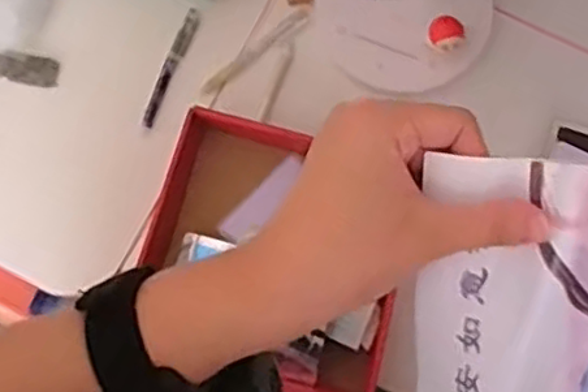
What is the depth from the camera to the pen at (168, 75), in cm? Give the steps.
Edges: (196, 11), (143, 127)
Actual size across the line of sight ≈ 12.5 cm
Size in the image = sqrt((196 - 143)^2 + (127 - 11)^2) = 128 px
Focal length ≈ 770 px
Depth = focal length * actual size / size in the image = 770 * 12.5 / 128 = 75.2 cm
